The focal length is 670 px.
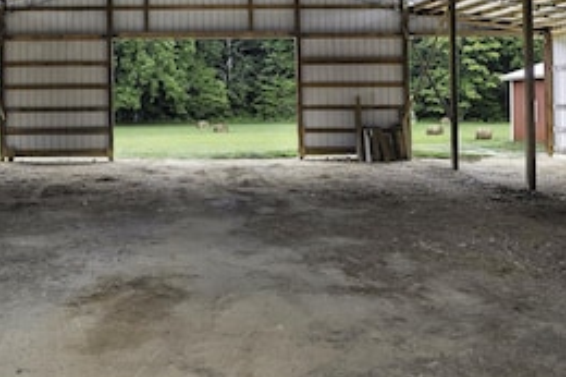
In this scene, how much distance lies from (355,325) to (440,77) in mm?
41504

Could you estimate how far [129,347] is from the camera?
541 cm

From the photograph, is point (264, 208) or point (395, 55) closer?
point (264, 208)

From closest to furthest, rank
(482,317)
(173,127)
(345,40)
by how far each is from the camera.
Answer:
(482,317) < (345,40) < (173,127)

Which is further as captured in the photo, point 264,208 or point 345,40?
point 345,40

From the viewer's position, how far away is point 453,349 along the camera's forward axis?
5.59 meters

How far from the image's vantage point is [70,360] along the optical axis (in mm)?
5093

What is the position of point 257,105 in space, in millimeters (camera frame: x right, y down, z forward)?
(-1880, -5969, 47587)

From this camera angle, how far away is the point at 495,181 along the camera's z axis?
53.9 ft

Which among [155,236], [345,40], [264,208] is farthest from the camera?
[345,40]

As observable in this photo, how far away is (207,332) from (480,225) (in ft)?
20.7

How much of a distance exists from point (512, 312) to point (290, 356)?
2.35 m

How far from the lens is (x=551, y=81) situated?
24.2 meters

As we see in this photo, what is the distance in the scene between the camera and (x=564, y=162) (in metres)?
21.7

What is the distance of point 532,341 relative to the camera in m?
5.85

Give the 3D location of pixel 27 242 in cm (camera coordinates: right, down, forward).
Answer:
(-354, 74, 914)

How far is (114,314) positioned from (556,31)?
21291mm

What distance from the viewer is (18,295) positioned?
668 cm

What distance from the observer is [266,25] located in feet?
71.0

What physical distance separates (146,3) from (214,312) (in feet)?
55.2

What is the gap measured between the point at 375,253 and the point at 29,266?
425 centimetres

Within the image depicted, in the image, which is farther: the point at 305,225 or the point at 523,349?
the point at 305,225

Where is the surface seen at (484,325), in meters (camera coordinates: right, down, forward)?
(1.67, 1.12, 6.18)
